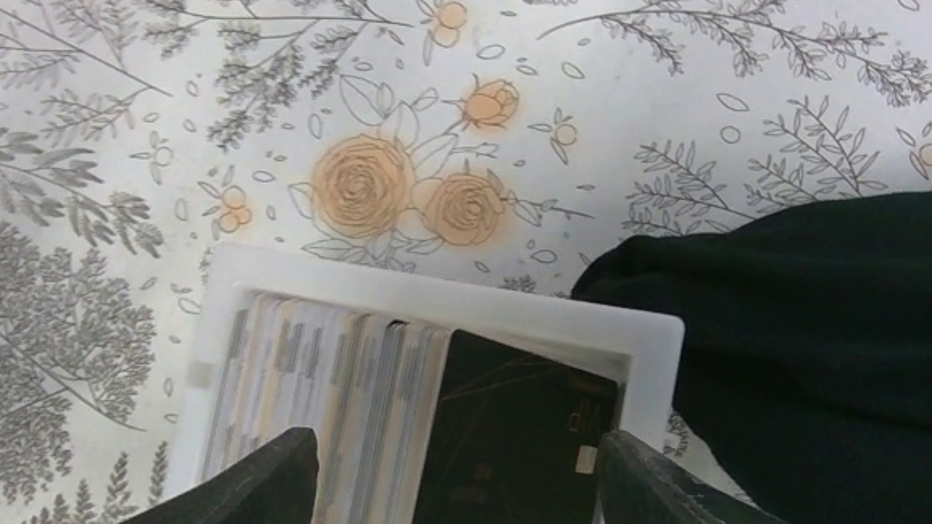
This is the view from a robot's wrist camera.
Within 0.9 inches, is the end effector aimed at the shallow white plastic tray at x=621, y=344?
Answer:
No.
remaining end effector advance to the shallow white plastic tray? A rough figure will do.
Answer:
~1 inch.
